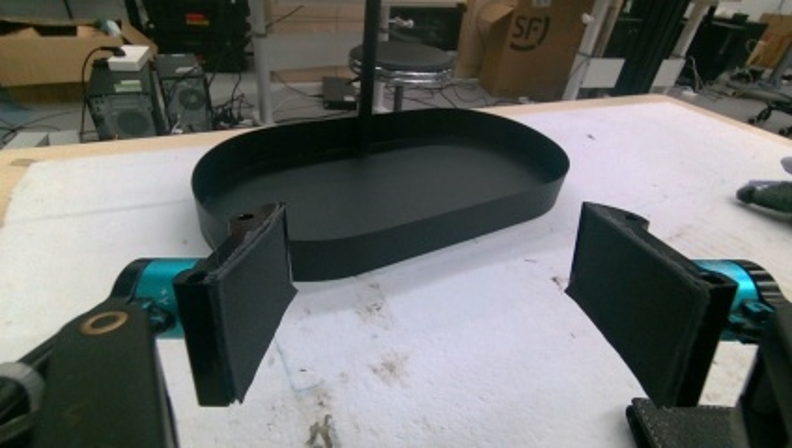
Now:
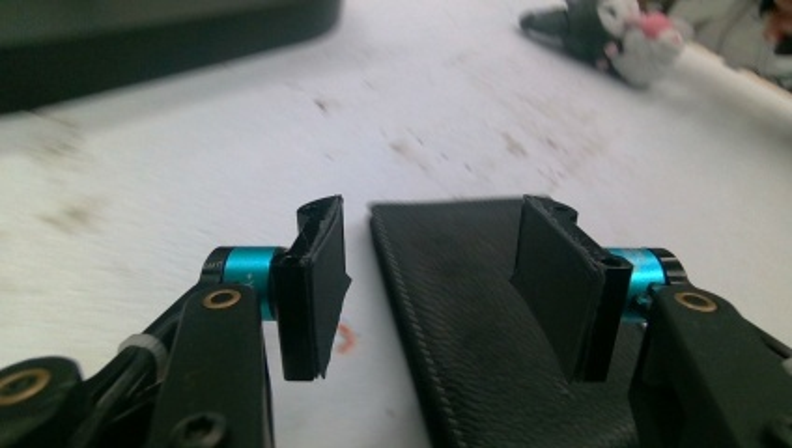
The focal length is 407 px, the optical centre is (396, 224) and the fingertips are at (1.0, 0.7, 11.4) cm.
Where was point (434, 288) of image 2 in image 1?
out of view
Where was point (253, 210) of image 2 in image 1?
[515, 381]
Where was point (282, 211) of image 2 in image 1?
[540, 387]
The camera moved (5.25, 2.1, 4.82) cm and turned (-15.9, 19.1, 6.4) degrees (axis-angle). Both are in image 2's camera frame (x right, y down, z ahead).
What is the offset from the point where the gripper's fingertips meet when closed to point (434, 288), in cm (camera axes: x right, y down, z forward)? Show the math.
In image 1: out of view, so can't triangulate
Depth ~ 15.4 cm
Right of the camera = (x - centre x) * depth / focal length = (434 - 396) * 15.4 / 407 = 1.4 cm
Down from the camera = (y - centre y) * depth / focal length = (288 - 224) * 15.4 / 407 = 2.4 cm
From the fingertips = (right, down, depth) - fingertips = (1.4, 2.4, 15.4) - (1.0, 0.7, 11.4) = (0.4, 1.7, 4.0) cm
Would the fingertips close on that exact spot? no
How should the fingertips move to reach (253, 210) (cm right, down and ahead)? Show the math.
In image 1: (515, 381)
Lens distortion: small
With the camera's turn undone = (515, 381) rotated by (15.9, -19.1, -6.4) degrees = (382, 251)
Disparity in x = 382 - 253 = 129 px
Pixels from centre = 382 - 396 = -14 px
Depth = (focal length * move right - pixels from centre * move ahead) / disparity = (407 * 5.25 - (-14) * 4.82) / 129 = (2136.75 - (-67.48)) / 129 = 2204.23 / 129 = 17.1 cm
Right of the camera = (x - centre x) * depth / focal length = (253 - 396) * 17.1 / 407 = -6.0 cm
Down from the camera = (y - centre y) * depth / focal length = (210 - 224) * 17.1 / 407 = -0.6 cm
From the fingertips = (right, down, depth) - fingertips = (-6.0, -0.6, 17.1) - (1.0, 0.7, 11.4) = (-7.0, -1.3, 5.7) cm
Would the fingertips close on that exact spot? no
